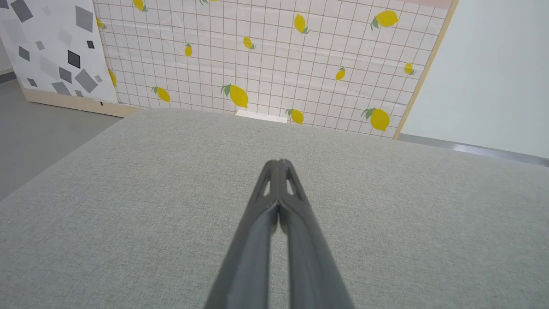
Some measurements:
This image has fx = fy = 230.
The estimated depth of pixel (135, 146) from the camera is 34 centimetres.
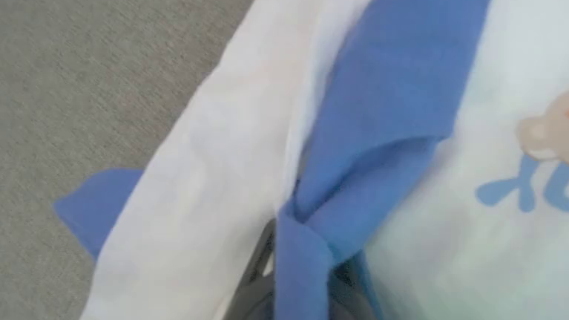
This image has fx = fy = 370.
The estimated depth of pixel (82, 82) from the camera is 15 centimetres.
